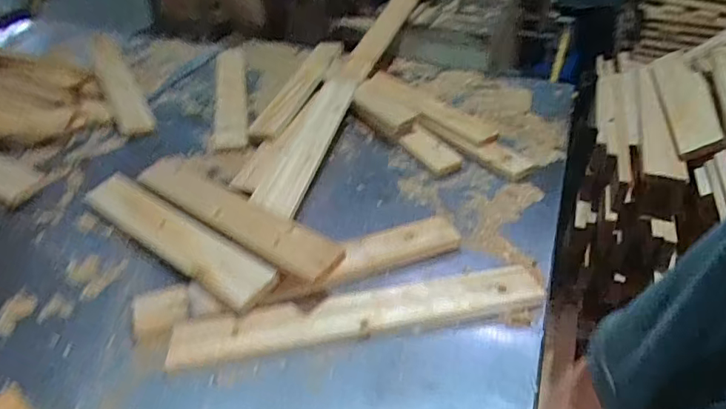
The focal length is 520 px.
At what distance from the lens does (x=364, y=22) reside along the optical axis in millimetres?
1608

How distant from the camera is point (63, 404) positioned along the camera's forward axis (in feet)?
2.083

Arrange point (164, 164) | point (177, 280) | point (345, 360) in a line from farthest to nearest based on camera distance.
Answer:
point (164, 164), point (177, 280), point (345, 360)

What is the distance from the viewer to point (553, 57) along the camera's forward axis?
2.461 metres

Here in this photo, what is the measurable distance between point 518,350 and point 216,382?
0.402m

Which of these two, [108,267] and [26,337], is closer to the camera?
[26,337]

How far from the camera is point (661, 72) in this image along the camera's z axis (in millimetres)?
1268

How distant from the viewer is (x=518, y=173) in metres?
1.071

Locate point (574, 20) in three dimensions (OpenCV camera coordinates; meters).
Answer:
(0.993, -0.864, 2.429)

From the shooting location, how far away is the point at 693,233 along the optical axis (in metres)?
0.959

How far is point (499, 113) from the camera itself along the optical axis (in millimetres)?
1329

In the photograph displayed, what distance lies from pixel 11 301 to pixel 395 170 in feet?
2.324

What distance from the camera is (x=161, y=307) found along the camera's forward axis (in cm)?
74.1

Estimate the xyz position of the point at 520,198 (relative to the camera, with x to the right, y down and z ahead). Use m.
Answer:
(0.310, -0.012, 1.018)

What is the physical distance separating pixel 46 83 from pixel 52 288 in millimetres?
768

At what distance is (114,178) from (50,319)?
327mm

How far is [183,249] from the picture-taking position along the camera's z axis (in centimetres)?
83.2

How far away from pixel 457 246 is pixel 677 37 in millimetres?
1771

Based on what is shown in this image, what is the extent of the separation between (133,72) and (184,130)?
33.0 centimetres

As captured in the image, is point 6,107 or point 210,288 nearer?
point 210,288

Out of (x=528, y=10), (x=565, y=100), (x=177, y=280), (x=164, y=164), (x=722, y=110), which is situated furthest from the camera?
(x=528, y=10)

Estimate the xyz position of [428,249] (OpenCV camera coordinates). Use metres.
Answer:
(0.109, 0.074, 0.858)

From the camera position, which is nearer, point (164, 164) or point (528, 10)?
point (164, 164)
